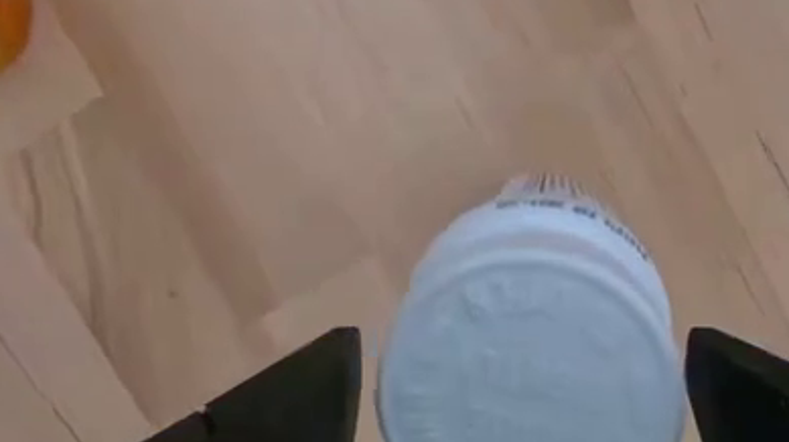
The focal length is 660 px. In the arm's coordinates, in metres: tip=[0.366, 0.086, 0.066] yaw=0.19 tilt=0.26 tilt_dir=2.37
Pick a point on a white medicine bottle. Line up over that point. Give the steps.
White medicine bottle: at (528, 363)
Where the gripper would land: (532, 353)
Error right in the picture ≈ 0.001 m
Error up in the picture ≈ 0.005 m
Picture right, in the arm's axes = (cos(yaw), sin(yaw)) = (cos(0.19), sin(0.19)) = (0.982, 0.189)
Picture up, in the arm's axes = (-sin(yaw), cos(yaw)) = (-0.189, 0.982)
Move = error right × picture right + error up × picture up = 0.001 × (0.982, 0.189) + 0.005 × (-0.189, 0.982) = (0.000, 0.005) m
New position = tip + move = (0.366, 0.086) + (0.000, 0.005) = (0.366, 0.091) m
Distance to move = √(0.000² + 0.005²) = 0.005 m
Already lined up (within 0.02 m)? 0.005 < 0.02, so yes
